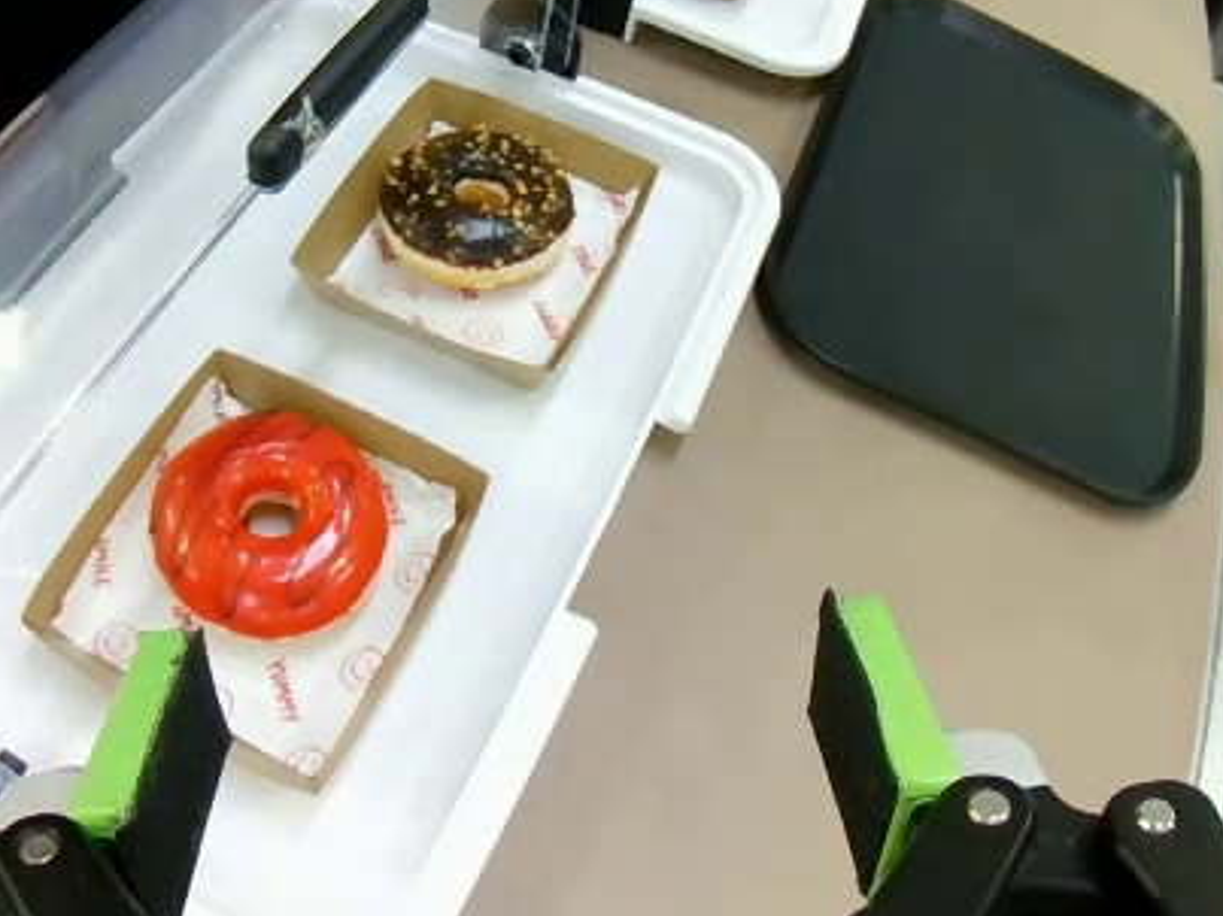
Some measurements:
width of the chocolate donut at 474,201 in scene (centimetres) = 9.3
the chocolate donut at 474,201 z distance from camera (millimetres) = 525
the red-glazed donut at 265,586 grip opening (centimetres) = 9.1
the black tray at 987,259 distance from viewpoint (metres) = 0.566
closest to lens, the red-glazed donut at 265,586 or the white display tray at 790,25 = red-glazed donut
